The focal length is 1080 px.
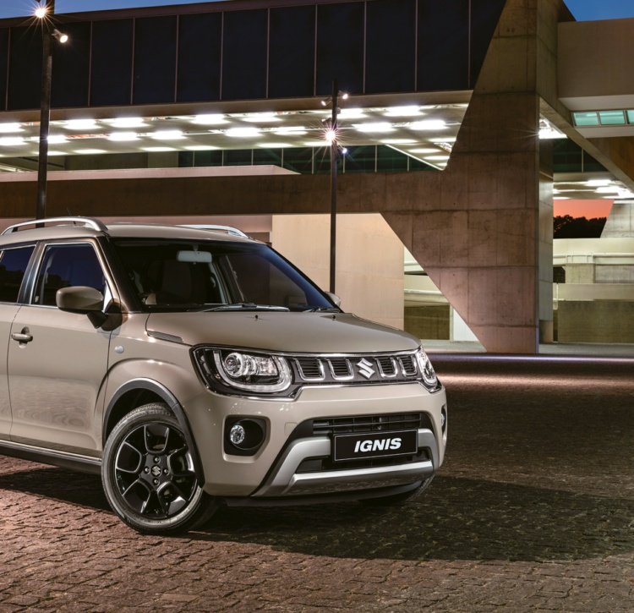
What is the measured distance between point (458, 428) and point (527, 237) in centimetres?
2488

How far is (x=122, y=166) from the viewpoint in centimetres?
4356

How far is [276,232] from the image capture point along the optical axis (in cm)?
4084

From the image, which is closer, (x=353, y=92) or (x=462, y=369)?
(x=462, y=369)

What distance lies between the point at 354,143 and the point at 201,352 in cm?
3557

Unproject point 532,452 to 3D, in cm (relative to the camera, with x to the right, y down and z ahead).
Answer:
(205, 139, 1030)

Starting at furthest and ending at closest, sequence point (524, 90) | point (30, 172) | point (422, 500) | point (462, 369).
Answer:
1. point (30, 172)
2. point (524, 90)
3. point (462, 369)
4. point (422, 500)

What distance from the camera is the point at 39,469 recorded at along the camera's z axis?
351 inches

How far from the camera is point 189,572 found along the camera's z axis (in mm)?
5387

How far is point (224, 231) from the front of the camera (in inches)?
334

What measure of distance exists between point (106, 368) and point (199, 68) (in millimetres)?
34234

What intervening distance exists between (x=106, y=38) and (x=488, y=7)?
14123mm

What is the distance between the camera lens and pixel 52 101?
4166 centimetres

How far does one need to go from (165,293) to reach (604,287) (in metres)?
64.1

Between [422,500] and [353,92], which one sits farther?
[353,92]

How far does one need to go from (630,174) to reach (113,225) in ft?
151

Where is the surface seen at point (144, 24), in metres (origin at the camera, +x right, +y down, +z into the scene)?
(-6.34, -10.37, 39.91)

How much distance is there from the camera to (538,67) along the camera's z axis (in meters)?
36.4

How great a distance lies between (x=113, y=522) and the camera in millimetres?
6672

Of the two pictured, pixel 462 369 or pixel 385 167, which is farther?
pixel 385 167

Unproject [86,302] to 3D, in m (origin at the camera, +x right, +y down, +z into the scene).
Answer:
(-1.41, -0.03, 6.64)

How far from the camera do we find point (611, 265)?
73.3m

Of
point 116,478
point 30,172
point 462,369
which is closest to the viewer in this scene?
point 116,478
